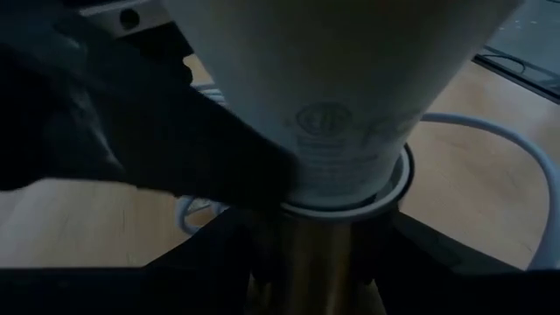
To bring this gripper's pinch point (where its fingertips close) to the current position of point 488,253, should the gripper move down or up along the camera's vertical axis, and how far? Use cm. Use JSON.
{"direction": "down", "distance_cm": 2.1}

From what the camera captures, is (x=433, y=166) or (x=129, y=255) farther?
(x=433, y=166)

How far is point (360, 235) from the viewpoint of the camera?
0.231 feet

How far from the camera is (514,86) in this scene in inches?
9.24

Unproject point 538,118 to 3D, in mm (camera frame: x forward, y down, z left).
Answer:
(197, -29, -180)

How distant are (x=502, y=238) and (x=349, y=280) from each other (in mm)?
89

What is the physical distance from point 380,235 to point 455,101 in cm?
19.3

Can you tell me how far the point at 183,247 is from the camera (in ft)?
0.219

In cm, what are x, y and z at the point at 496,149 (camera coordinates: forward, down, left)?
(17.1, -0.7, -13.1)

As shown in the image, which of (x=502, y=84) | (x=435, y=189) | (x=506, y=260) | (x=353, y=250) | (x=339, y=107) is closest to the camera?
(x=339, y=107)

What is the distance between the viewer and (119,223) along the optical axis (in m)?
0.142

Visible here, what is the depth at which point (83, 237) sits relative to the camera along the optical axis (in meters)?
0.137

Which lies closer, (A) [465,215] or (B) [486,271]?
(B) [486,271]

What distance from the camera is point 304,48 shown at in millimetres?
41

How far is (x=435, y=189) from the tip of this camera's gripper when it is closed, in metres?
0.081

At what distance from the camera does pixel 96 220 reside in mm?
144

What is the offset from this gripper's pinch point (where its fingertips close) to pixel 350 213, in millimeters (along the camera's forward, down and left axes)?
(-45, -7, -6)

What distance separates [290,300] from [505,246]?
101mm

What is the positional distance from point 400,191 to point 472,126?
16.1 centimetres

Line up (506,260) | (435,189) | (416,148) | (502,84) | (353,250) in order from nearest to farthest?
(353,250), (506,260), (435,189), (416,148), (502,84)

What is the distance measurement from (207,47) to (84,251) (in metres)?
0.132

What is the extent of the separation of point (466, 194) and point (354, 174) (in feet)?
0.383

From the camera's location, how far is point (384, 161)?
0.061 m

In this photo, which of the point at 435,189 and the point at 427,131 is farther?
the point at 427,131

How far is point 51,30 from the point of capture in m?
0.050

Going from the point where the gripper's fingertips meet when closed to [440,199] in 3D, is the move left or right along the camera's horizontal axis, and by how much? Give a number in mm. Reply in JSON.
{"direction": "right", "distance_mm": 71}

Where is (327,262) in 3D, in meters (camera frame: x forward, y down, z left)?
(0.075, 0.027, -0.012)
